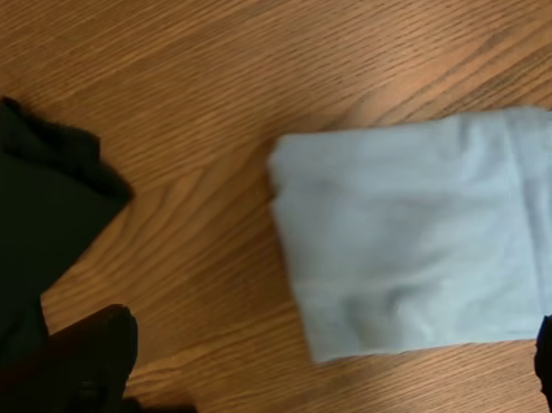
In a straight line, how far is the black garment near (47,194) from the fingertips in inches? Just the number.
10.5
Tell the distance of the fingers tips to the blue cloth near (472,222). Use inches. Just the number.
8.7
